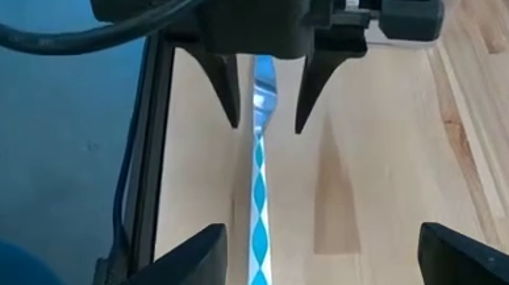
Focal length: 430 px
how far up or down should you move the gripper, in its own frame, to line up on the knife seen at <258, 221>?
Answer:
Move the gripper 0.074 meters down.
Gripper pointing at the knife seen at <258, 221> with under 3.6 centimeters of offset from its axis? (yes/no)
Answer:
no
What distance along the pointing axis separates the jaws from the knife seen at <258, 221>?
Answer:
0.149 meters along the approach axis.
